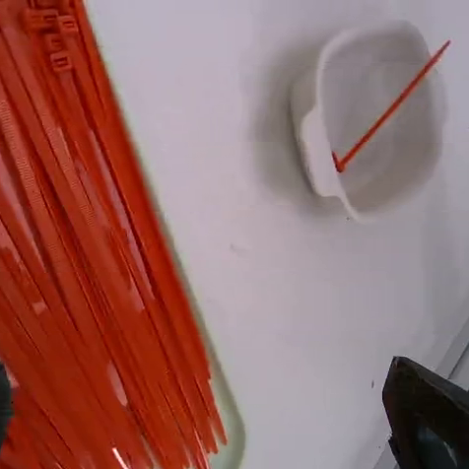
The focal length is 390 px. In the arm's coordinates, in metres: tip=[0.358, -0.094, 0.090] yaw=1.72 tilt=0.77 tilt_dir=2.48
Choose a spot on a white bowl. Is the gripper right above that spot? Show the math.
White bowl: at (367, 64)
Where the gripper would land: (66, 320)
Offset right in the image ≈ 0.281 m
Offset up in the image ≈ 0.213 m
Image right, in the arm's axes = (cos(yaw), sin(yaw)) = (cos(1.72), sin(1.72)) = (-0.149, 0.989)
Image up, in the arm's axes = (-sin(yaw), cos(yaw)) = (-0.989, -0.149)
Move = offset right * image right + offset up * image up = 0.281 * (-0.149, 0.989) + 0.213 * (-0.989, -0.149) = (-0.253, 0.246) m
Target = tip + move = (0.358, -0.094) + (-0.253, 0.246) = (0.105, 0.152) m
Distance to move = sqrt((-0.253)^2 + 0.246^2) = 0.353 m
Lined up (within 0.02 m)? 0.353 >= 0.02, so no
